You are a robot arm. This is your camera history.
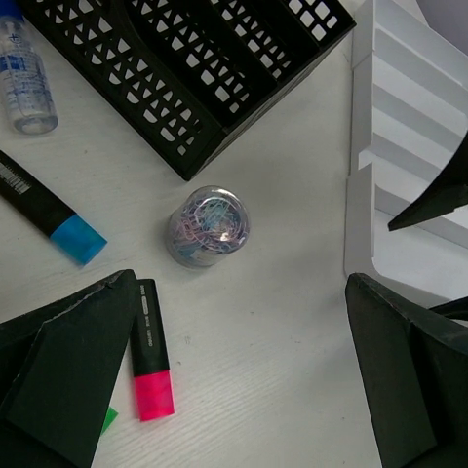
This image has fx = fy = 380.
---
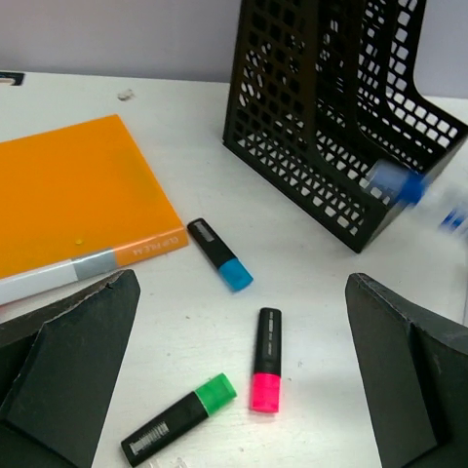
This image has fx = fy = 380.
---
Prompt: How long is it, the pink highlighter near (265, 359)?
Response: 0.105 m

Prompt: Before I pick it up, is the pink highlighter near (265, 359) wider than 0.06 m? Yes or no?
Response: no

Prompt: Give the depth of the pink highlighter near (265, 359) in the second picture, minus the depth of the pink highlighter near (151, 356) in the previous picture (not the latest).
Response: 0.088 m

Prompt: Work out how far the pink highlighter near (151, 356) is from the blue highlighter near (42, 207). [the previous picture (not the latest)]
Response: 0.137 m

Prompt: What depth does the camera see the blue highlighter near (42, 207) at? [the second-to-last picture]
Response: 0.279 m

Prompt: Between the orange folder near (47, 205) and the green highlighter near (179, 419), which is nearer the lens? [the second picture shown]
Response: the green highlighter

